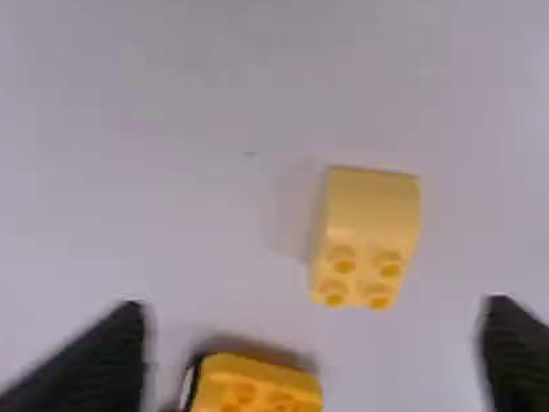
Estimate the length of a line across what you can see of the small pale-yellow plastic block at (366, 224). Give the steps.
Actual span ~ 4.9 cm
Edges: (356, 307), (373, 170)
Apparent span = sqrt((373 - 356)**2 + (307 - 170)**2) = 138 px
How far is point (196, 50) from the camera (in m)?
0.151
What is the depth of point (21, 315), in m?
0.201
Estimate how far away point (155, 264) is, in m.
0.193
